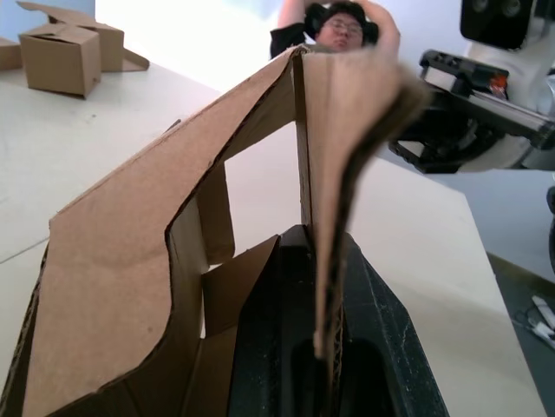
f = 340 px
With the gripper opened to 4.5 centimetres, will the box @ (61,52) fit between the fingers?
No.
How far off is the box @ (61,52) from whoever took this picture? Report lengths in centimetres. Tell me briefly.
The estimated depth of the box @ (61,52) from the camera is 41.7 centimetres.
